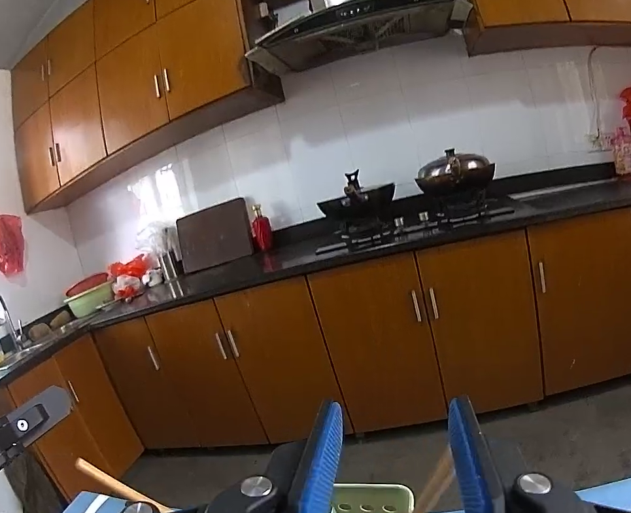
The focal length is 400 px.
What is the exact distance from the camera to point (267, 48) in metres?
1.46

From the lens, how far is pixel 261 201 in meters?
2.03

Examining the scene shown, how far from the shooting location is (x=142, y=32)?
1.62 m

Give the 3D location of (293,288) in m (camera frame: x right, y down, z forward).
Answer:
(-0.080, 0.113, 1.439)

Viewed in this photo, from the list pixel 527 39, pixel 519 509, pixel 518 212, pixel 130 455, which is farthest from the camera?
pixel 130 455

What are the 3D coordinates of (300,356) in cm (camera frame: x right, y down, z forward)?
(-6.2, 37.4, 149.3)

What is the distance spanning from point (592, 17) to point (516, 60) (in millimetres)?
473

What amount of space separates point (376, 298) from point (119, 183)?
1.78 m

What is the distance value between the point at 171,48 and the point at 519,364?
1985mm

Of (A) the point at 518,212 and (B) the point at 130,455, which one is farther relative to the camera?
(B) the point at 130,455

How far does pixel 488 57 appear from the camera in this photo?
162.4 centimetres

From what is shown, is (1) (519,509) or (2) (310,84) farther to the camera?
(2) (310,84)

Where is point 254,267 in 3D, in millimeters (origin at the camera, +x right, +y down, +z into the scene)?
(-253, 44, 1669)

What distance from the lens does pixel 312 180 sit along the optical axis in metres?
1.95

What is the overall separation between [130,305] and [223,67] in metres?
1.16

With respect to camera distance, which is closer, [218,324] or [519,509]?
[519,509]

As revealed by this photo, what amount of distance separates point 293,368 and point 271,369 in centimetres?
9.1

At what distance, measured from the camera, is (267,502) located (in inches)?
2.85

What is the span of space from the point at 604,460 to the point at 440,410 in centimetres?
65.9

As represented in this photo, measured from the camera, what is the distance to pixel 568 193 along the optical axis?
1.41 m

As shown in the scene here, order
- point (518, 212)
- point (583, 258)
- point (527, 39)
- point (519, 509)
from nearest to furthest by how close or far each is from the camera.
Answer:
point (519, 509), point (583, 258), point (518, 212), point (527, 39)

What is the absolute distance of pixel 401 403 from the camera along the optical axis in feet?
4.72

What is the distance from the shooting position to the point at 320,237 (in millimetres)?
1853
